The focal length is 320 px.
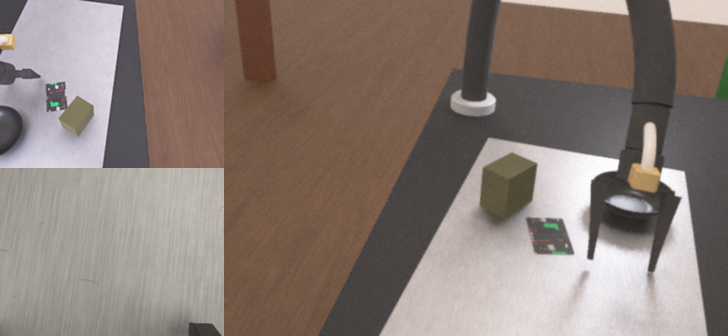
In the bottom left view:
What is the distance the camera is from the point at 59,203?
5.07 inches

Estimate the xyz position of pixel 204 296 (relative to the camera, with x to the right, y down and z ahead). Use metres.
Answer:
(0.037, 0.018, 0.127)

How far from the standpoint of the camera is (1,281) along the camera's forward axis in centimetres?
12.3

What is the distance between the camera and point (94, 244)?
12.7 cm

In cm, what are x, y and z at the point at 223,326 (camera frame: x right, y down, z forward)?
(4.3, 2.9, 12.6)

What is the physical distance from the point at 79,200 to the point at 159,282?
0.150ft

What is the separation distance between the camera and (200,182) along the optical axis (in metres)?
0.134

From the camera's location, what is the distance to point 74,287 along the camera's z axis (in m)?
0.125

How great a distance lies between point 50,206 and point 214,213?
67 mm

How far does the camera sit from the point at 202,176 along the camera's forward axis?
13.4 cm

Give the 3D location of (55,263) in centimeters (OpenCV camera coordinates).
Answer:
(-2.2, 0.4, 12.5)

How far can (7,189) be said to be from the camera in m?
0.128

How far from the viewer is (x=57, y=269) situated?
0.125 meters

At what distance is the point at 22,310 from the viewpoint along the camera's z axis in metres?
0.122
